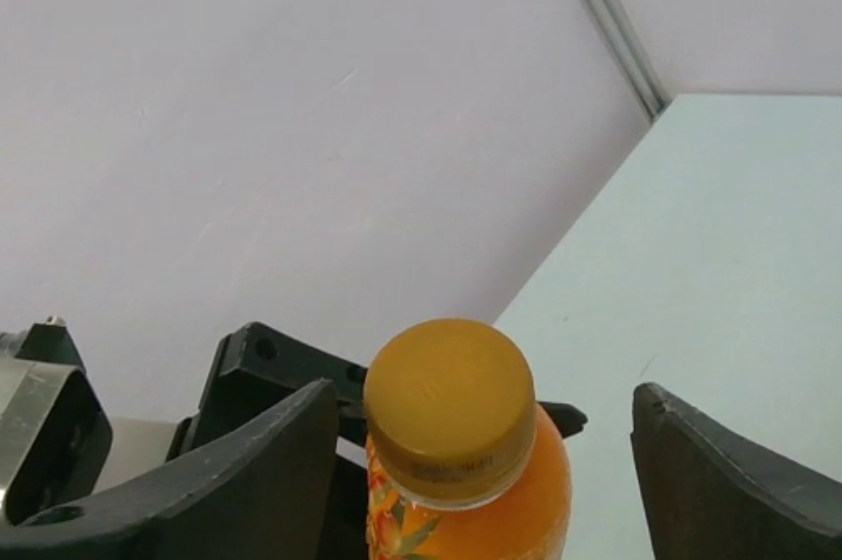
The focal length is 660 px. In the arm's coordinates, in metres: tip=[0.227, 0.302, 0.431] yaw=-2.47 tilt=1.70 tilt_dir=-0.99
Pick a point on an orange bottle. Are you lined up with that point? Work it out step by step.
Orange bottle: at (471, 490)
Spot straight below the gripper: (482, 397)
Gap right in the picture ≈ -0.012 m
Gap up in the picture ≈ -0.015 m
Picture right, in the arm's axes = (cos(yaw), sin(yaw)) = (cos(-2.47), sin(-2.47)) = (-0.783, -0.622)
Picture up, in the arm's axes = (-sin(yaw), cos(yaw)) = (0.622, -0.783)
Move = gap right * picture right + gap up * picture up = -0.012 * (-0.783, -0.622) + (-0.015) * (0.622, -0.783) = (0.000, 0.019) m
New position = tip + move = (0.227, 0.302) + (0.000, 0.019) = (0.227, 0.321) m
Distance to move = sqrt(0.000^2 + 0.019^2) = 0.019 m
Lined up (within 0.02 m)? 0.019 < 0.02, so yes
